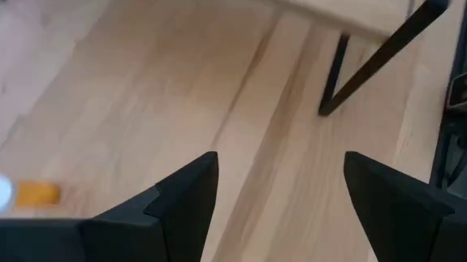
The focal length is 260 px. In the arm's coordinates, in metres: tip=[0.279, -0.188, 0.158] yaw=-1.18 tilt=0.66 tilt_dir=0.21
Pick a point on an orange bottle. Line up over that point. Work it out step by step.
Orange bottle: pixel (30, 193)
Going straight down, the gripper lands at: (244, 185)
Gap right in the image ≈ -0.177 m
Gap up in the image ≈ -0.010 m
Image right, in the arm's axes = (cos(yaw), sin(yaw)) = (cos(-1.18), sin(-1.18)) = (0.381, -0.925)
Image up, in the arm's axes = (-sin(yaw), cos(yaw)) = (0.925, 0.381)
Move = gap right × image right + gap up × image up = -0.177 × (0.381, -0.925) + (-0.010) × (0.925, 0.381) = (-0.077, 0.160) m
New position = tip + move = (0.279, -0.188) + (-0.077, 0.160) = (0.202, -0.028) m
Length of the move = √((-0.077)² + 0.160²) = 0.178 m
Lined up before the move (within 0.02 m)? 0.178 ≥ 0.02, so no
